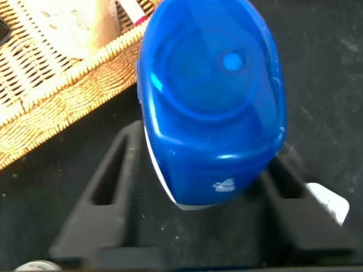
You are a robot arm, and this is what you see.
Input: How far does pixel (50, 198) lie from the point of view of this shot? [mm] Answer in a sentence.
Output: Along the camera's viewing axis, pixel (50, 198) is 197 mm out.
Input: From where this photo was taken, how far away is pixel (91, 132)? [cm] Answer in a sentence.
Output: Pixel (91, 132) lies at roughly 20.9 cm from the camera.
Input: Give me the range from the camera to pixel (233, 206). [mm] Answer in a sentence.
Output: Pixel (233, 206) is at a depth of 204 mm.
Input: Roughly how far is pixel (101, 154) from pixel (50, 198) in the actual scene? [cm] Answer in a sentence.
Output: From pixel (101, 154) to pixel (50, 198) it is 5.5 cm.
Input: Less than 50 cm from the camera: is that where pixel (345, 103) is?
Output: Yes
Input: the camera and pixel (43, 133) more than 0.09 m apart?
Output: Yes
